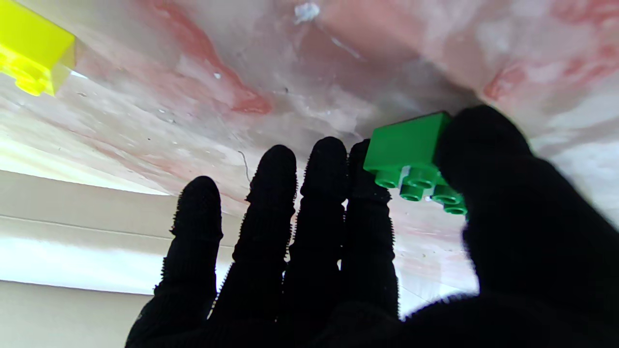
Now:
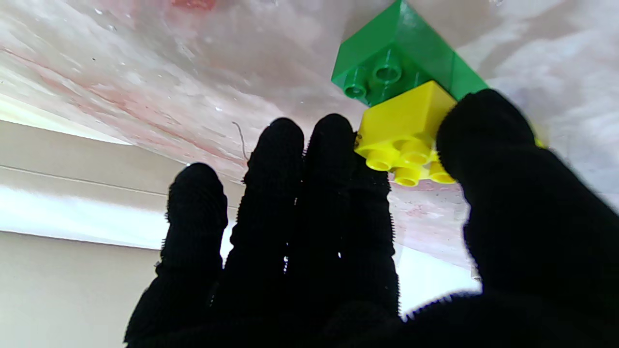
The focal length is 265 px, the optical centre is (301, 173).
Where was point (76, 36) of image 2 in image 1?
[137, 124]
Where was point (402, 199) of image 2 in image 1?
[439, 247]
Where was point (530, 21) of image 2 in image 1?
[580, 130]
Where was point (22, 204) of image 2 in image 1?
[71, 258]
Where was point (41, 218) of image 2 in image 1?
[88, 271]
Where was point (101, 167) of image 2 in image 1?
[142, 219]
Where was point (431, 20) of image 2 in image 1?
hidden
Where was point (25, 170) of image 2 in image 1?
[75, 226]
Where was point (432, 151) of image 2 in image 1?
moved
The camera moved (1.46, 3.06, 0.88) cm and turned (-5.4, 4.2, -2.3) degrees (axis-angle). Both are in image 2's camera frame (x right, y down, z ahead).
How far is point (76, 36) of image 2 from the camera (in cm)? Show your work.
Match in image 1: (137, 124)
Lens distortion: small
Without the rotation = (137, 124) rotated by (5.4, -4.2, 2.3) degrees = (107, 87)
Parallax in y = 87 − 36 = 51 px
Pixels from centre = 87 − 173 = -86 px
Depth = (focal length × move down − pixels from centre × move ahead) / parallax = (265 × 3.06 − (-86) × 0.88) / 51 = (810.9 − (-75.68)) / 51 = 886.58 / 51 = 17.4 cm
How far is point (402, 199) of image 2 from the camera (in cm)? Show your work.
Match in image 1: (439, 247)
Lens distortion: small
Without the rotation = (439, 247) rotated by (5.4, -4.2, 2.3) degrees = (410, 223)
Parallax in y = 223 − 199 = 24 px
Pixels from centre = 223 − 173 = 50 px
Depth = (focal length × move down − pixels from centre × move ahead) / parallax = (265 × 3.06 − 50 × 0.88) / 24 = (810.9 − 44) / 24 = 766.9 / 24 = 32.0 cm
